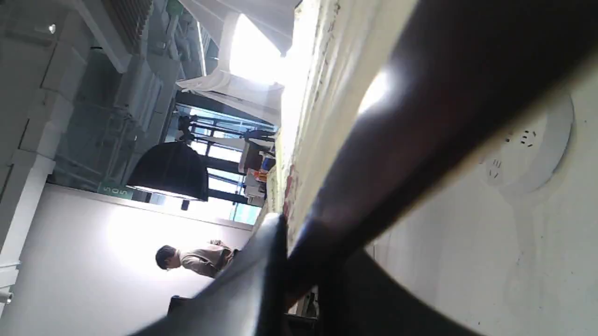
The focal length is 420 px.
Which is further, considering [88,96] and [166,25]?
[166,25]

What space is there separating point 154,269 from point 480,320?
3645 mm

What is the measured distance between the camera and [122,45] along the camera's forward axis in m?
4.57

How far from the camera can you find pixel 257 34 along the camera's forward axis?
7.290ft

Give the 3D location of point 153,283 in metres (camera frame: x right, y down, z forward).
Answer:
(-1.283, 1.219, 3.678)

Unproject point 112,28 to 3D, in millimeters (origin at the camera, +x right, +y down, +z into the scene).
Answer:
(-1870, -1125, 4203)

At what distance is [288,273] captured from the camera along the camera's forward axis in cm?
9.7

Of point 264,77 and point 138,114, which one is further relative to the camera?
point 138,114

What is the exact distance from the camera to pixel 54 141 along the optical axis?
4.08 meters

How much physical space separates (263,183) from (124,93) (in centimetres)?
271.4

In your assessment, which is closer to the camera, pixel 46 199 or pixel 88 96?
pixel 46 199

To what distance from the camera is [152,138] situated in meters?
5.49

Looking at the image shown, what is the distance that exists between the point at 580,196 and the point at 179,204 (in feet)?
13.48

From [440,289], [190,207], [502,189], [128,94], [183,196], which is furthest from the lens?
[128,94]

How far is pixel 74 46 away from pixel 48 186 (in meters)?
1.34

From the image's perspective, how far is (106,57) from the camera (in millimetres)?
4822

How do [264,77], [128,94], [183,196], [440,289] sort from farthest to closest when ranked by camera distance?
[128,94] → [183,196] → [264,77] → [440,289]

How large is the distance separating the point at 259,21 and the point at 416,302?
7.032 ft

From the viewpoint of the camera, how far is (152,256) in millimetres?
3772

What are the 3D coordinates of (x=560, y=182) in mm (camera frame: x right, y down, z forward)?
(272, 42, 450)

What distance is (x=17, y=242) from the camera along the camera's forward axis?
3.68m

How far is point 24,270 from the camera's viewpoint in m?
3.64

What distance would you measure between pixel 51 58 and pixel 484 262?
4417mm
